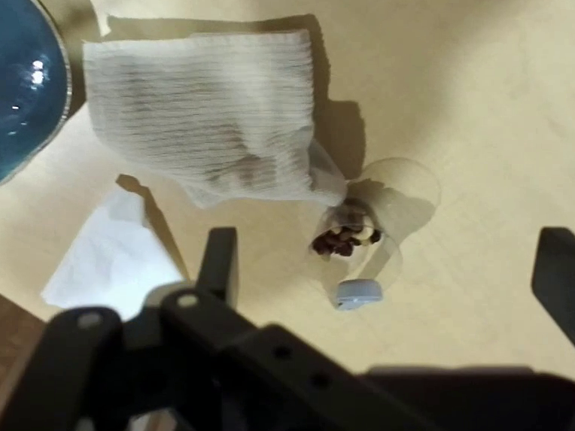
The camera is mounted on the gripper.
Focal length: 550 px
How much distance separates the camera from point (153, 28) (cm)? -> 44.3 centimetres.
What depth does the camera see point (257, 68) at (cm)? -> 43.8 centimetres.
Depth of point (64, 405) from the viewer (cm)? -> 8.6 centimetres.
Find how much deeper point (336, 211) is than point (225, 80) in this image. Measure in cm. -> 7.7 centimetres.
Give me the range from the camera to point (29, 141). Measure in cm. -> 47.4 centimetres.
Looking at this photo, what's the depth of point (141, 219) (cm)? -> 53.6 centimetres.
